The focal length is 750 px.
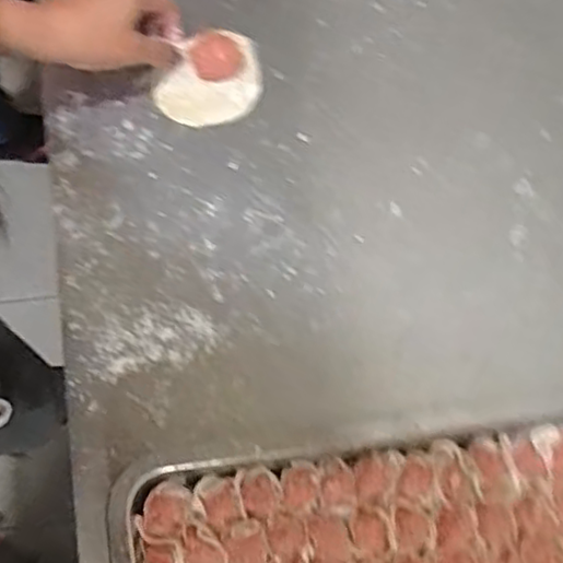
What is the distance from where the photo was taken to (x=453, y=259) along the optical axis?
22.55 inches

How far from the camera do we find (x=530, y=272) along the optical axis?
57.5 centimetres

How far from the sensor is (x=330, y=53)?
2.058 feet

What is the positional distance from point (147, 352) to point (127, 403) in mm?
39

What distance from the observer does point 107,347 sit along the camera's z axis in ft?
1.72

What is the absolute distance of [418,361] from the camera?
1.769 ft

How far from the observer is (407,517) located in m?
0.48

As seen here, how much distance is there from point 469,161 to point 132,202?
0.857 feet

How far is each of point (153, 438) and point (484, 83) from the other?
38.1cm

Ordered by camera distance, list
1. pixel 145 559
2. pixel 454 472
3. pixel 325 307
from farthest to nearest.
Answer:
pixel 325 307
pixel 454 472
pixel 145 559

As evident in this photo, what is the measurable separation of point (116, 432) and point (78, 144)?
22.3 centimetres

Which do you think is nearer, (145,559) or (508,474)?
(145,559)

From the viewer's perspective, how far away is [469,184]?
1.955 feet

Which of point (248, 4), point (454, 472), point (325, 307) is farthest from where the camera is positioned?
point (248, 4)

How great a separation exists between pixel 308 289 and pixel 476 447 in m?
0.16

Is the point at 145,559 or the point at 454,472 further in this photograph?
the point at 454,472

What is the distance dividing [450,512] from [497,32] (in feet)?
1.27

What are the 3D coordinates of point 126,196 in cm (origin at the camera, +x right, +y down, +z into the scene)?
(-11.7, -6.4, 56.2)

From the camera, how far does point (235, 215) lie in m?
0.57

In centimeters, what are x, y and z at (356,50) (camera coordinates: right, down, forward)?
(6.0, -18.8, 63.0)

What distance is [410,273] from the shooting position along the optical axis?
22.33 inches

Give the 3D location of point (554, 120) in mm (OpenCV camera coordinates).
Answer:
(212, -125, 617)

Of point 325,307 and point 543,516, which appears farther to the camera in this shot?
point 325,307
